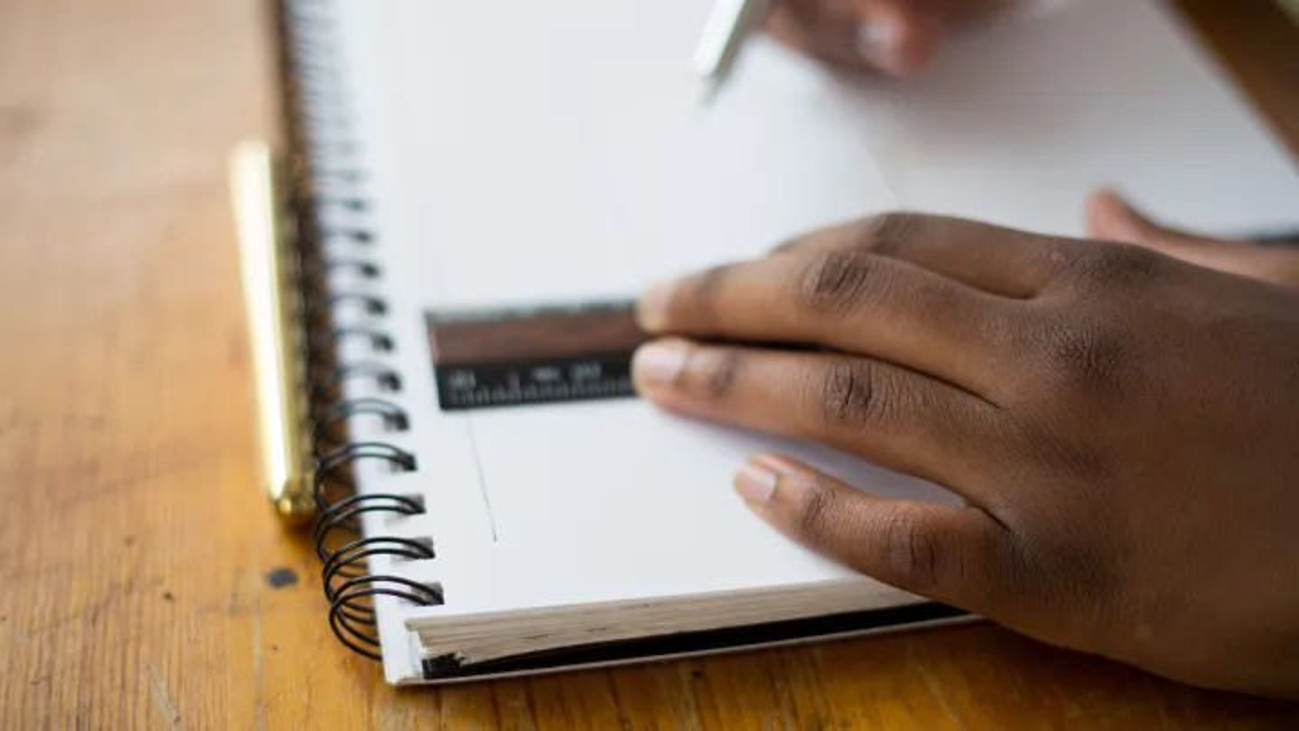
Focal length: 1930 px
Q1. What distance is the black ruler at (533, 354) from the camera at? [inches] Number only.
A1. 16.6

